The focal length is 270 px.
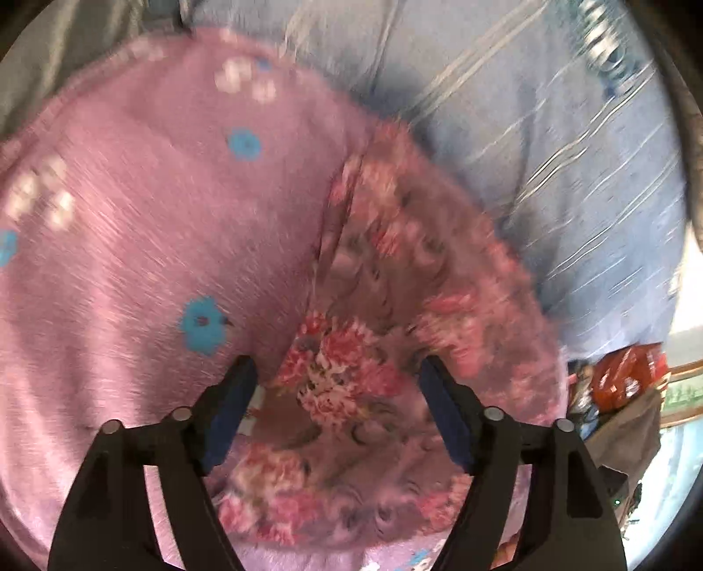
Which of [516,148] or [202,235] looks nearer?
[202,235]

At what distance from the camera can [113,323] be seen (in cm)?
6.9

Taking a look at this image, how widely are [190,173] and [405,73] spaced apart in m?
0.221

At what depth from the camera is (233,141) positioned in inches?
4.39

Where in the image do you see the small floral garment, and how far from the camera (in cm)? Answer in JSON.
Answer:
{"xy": [395, 316], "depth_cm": 14.3}

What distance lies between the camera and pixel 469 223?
0.217 metres

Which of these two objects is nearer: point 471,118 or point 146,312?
point 146,312

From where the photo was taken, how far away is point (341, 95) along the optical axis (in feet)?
0.541

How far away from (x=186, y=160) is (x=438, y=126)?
235 mm

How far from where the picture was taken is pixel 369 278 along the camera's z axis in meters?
0.138

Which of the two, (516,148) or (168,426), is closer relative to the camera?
(168,426)

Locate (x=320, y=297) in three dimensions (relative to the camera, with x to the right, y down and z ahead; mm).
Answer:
(-9, 3, 120)

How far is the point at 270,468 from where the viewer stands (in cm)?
9.0

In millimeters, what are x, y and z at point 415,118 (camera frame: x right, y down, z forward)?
(74, -171, 221)

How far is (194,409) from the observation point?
69 mm

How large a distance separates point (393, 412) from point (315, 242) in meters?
0.095

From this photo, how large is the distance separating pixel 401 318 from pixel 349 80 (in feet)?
0.738

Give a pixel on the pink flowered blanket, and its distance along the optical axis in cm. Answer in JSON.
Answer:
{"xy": [131, 228], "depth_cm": 7.9}

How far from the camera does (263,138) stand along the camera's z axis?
0.399 feet
